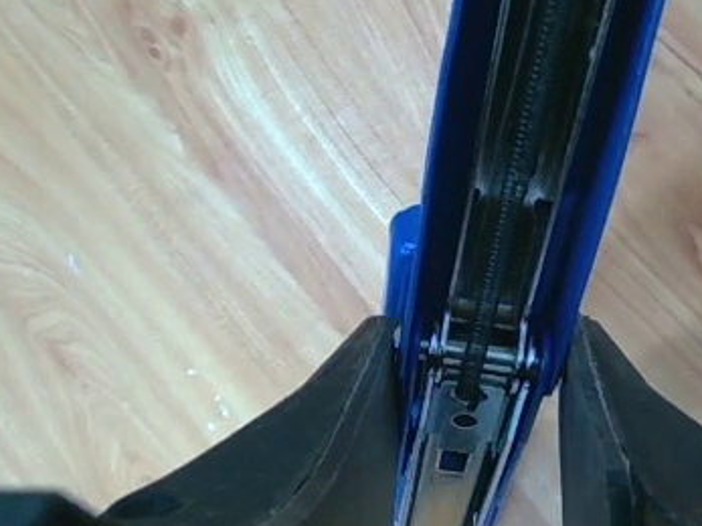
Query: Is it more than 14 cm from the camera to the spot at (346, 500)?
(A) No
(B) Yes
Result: (A)
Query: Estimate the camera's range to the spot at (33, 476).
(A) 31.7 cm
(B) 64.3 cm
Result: (A)
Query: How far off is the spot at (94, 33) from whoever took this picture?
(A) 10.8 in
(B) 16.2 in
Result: (A)
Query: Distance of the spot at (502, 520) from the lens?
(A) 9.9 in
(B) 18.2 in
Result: (A)
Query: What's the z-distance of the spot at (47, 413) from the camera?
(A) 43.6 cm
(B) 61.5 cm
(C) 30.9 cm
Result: (C)
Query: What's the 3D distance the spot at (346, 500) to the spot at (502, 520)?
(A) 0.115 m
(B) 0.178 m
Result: (B)
